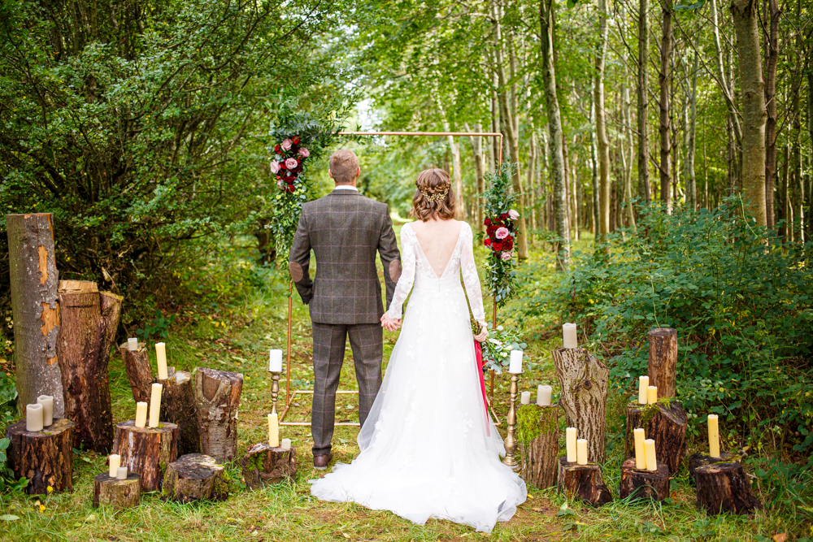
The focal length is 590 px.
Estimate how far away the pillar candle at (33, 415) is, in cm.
383.8
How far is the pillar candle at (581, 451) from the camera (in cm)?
390.4
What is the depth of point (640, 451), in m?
3.766
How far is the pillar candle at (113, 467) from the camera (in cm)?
370.1
